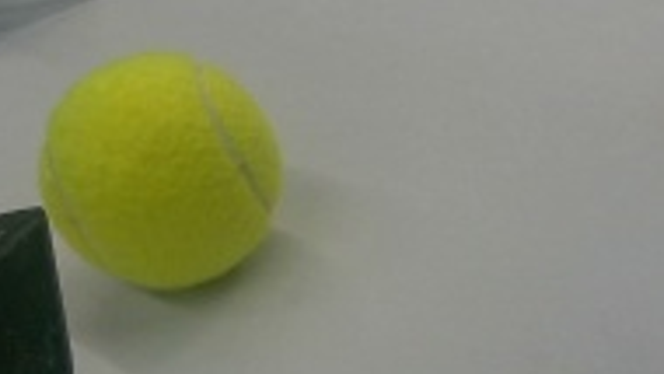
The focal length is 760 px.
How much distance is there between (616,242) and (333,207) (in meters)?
0.092

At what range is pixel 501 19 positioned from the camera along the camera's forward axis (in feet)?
1.252

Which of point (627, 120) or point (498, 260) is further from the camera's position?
point (627, 120)

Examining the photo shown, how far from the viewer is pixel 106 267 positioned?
0.688ft

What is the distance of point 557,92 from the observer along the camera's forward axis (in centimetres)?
30.5

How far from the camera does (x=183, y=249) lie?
202mm

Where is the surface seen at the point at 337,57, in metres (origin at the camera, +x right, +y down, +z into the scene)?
(0.003, -0.061, 0.371)

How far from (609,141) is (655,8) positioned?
137 mm

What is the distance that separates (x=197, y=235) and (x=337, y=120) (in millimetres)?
124

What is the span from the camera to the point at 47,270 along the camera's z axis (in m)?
0.087

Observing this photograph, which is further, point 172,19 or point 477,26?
point 172,19

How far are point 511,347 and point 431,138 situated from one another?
0.386ft

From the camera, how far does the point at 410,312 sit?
8.08 inches

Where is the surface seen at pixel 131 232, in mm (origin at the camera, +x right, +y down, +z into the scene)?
(-51, 12, 197)

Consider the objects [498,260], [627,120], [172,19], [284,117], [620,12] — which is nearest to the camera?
[498,260]

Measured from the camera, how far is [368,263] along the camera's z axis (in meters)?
0.227

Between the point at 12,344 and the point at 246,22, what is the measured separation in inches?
14.50

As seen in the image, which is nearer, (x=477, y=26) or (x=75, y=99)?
(x=75, y=99)

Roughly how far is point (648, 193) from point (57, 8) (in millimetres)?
403

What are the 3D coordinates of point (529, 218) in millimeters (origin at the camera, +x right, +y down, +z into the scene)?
(62, 10, 233)

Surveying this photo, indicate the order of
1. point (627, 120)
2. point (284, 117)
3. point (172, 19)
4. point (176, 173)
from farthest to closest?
point (172, 19) > point (284, 117) > point (627, 120) > point (176, 173)

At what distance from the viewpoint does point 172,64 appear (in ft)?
0.687

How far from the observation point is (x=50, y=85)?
394 millimetres
